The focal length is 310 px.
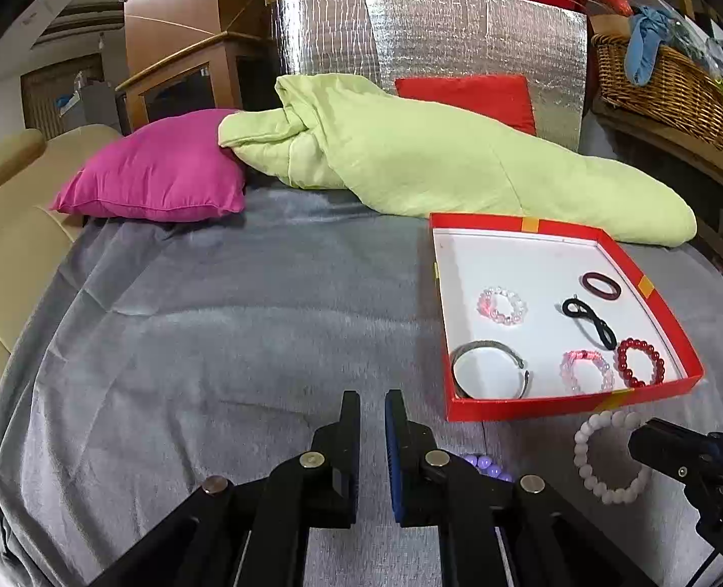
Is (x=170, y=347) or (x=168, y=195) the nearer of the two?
(x=170, y=347)

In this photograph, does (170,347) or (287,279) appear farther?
(287,279)

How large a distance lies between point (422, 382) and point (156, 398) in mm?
239

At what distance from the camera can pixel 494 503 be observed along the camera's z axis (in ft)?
0.195

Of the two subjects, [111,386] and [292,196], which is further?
[292,196]

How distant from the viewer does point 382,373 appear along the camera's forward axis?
0.240 meters

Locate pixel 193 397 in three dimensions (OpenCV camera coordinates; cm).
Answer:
(-14.6, 8.7, 22.8)

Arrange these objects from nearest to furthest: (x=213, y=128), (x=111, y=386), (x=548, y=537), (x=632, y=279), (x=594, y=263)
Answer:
(x=548, y=537) < (x=111, y=386) < (x=632, y=279) < (x=594, y=263) < (x=213, y=128)

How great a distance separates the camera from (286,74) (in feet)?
2.688

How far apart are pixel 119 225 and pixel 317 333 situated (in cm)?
48.3

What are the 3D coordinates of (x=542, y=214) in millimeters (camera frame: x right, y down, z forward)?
(269, -124, 399)

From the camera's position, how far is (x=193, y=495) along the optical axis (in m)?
0.058

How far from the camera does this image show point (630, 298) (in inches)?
10.53

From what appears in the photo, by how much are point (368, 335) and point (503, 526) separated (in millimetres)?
220

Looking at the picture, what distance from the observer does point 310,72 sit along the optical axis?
0.815 metres

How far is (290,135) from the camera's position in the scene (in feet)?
1.411

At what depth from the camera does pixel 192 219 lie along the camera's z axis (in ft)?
1.524

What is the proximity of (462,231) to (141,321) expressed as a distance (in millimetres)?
434

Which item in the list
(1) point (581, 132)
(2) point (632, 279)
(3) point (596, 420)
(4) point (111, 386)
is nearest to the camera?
(3) point (596, 420)

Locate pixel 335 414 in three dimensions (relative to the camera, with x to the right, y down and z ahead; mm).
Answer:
(-19, 87, 212)

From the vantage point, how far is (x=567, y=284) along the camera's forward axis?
29.3cm

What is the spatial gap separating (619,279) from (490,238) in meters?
0.186

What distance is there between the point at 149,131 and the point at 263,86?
21.64 inches
